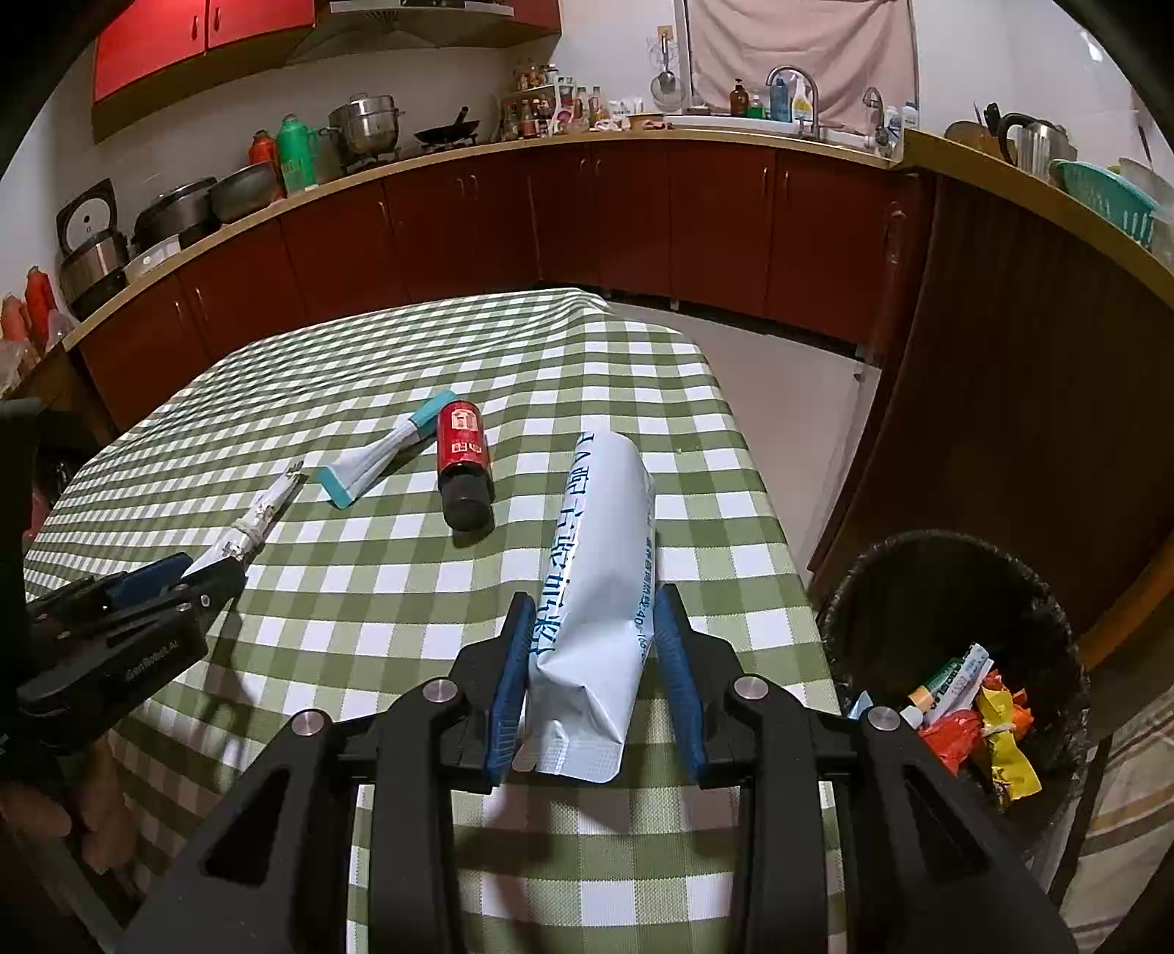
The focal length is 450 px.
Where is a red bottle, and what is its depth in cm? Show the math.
Pixel: (462, 455)
Endpoints: (437, 468), (488, 464)
Span in pixels = sqrt((488 - 437)^2 + (468 - 464)^2) = 51 px
Physical span: about 2.2 cm
Distance from the camera = focal length * physical span / span in pixels = 450 * 2.2 / 51 = 19.4 cm
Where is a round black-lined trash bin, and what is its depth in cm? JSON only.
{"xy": [927, 594], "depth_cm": 24.0}
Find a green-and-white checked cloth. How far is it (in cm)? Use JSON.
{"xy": [360, 604], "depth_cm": 16.0}
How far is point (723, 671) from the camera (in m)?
0.08
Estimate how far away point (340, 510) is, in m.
0.20
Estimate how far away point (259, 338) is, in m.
0.97
